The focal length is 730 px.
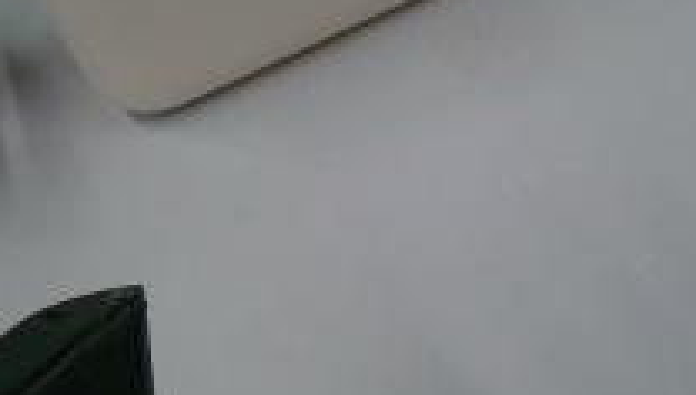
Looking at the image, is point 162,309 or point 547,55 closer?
point 162,309

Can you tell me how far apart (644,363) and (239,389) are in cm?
12.6

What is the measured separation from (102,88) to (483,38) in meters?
0.174

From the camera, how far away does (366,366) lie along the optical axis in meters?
0.227

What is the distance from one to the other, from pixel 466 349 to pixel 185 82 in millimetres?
192

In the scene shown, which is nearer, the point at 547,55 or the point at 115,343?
the point at 115,343

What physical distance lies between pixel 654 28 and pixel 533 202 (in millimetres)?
114

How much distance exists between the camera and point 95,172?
34.3 centimetres

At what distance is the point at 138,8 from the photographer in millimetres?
318

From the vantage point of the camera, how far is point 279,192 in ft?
0.981

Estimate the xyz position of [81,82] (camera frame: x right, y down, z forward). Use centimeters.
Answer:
(-13.7, -5.9, 40.4)

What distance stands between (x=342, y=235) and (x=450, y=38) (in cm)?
12.6

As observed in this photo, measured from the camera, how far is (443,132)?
0.298m

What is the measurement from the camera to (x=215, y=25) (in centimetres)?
33.5

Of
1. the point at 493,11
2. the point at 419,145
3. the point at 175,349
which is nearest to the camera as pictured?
the point at 175,349

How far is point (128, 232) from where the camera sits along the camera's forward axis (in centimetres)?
30.6

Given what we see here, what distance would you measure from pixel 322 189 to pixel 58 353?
0.219 meters

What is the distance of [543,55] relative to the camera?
1.040ft

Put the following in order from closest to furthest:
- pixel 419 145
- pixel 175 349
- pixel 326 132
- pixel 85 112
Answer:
1. pixel 175 349
2. pixel 419 145
3. pixel 326 132
4. pixel 85 112

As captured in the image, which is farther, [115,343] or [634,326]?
[634,326]

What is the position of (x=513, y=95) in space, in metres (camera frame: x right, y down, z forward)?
(0.070, -0.043, 0.304)

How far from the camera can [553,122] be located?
28.5 cm

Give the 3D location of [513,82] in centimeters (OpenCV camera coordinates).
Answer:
(7.1, -4.9, 31.0)
